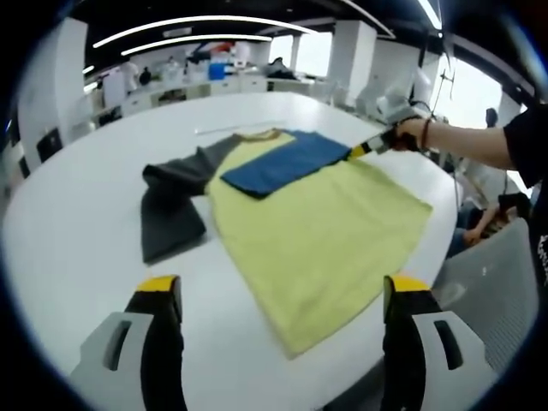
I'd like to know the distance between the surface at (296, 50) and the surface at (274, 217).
6.45 meters.
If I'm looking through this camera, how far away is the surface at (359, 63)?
3.04 meters.
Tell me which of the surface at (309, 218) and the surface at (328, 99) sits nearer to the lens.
The surface at (309, 218).
